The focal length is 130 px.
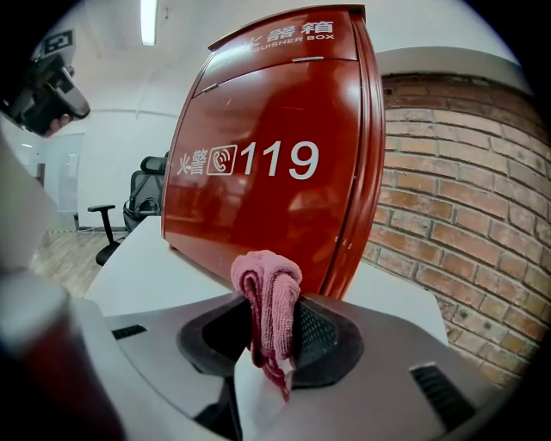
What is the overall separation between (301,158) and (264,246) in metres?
0.090

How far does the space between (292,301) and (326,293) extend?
0.042 metres

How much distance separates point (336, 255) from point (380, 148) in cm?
9.6

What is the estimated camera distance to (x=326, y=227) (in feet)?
0.336

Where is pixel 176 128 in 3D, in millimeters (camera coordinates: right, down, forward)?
(-189, -192, 184)

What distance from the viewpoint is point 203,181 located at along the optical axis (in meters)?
0.155

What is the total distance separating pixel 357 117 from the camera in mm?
80

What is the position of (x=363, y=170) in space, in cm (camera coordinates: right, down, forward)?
(7.1, -4.4, 8.6)

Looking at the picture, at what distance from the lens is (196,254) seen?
7.04 inches

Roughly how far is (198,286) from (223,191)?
133 millimetres

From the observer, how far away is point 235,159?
13.1 cm

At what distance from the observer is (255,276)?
91 millimetres

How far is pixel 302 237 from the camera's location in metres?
0.111

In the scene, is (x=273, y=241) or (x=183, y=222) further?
(x=183, y=222)

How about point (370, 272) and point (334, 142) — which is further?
point (370, 272)

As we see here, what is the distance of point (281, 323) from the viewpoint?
0.268 feet

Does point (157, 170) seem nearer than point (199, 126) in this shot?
No

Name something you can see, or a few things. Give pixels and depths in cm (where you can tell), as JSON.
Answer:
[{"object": "red fire extinguisher box", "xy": [276, 155], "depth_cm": 11.3}, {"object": "bunched pink cloth", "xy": [267, 278], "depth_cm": 8.7}, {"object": "white bench", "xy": [145, 267]}]
